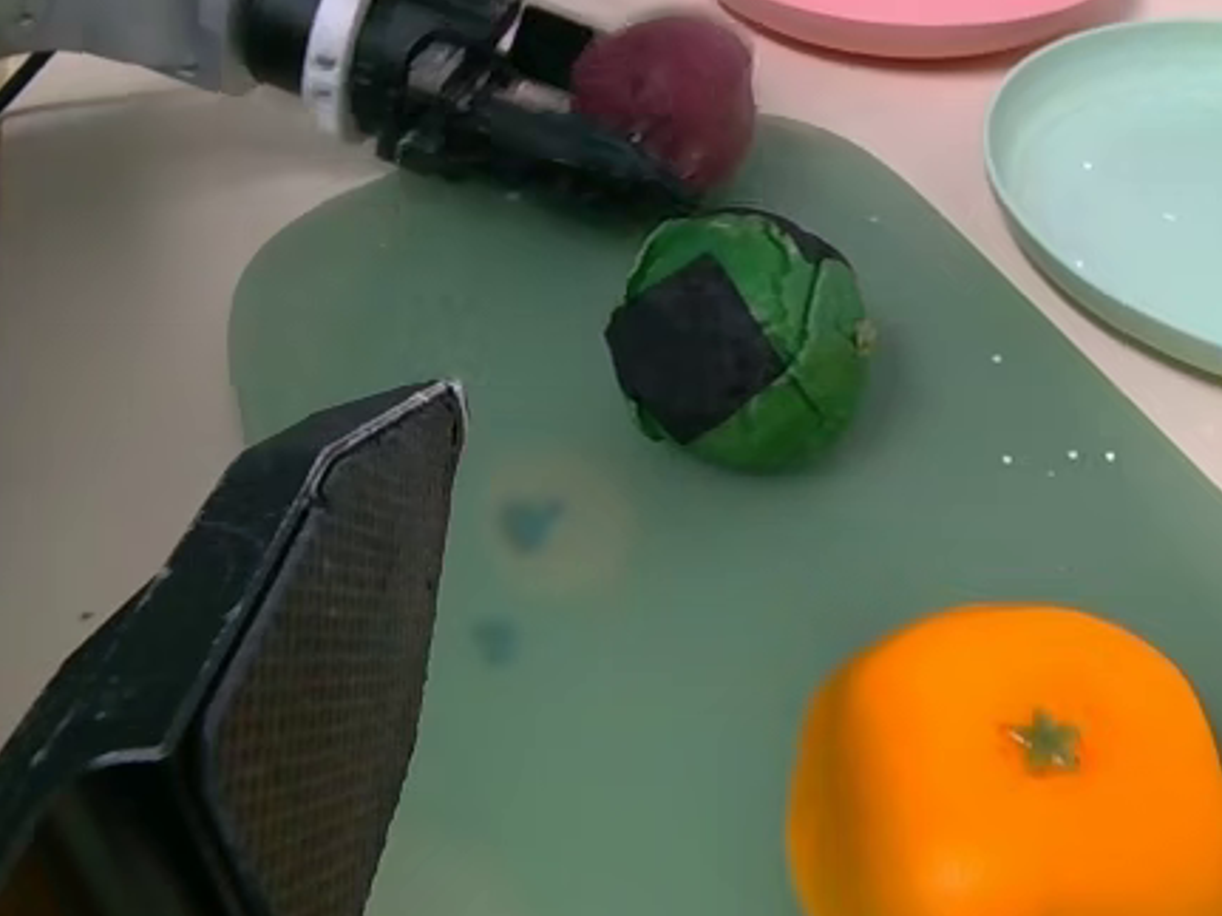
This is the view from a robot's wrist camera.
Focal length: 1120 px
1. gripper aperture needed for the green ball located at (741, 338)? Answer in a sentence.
To grasp the green ball located at (741, 338), the gripper must open about 58 mm.
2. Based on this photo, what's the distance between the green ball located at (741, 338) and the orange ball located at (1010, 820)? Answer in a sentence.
The 3D distance between the green ball located at (741, 338) and the orange ball located at (1010, 820) comes to 116 mm.
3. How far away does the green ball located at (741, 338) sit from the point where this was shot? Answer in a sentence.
The green ball located at (741, 338) sits 240 mm from the camera.
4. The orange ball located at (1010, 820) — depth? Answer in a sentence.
The orange ball located at (1010, 820) appears at a camera distance of 153 mm.
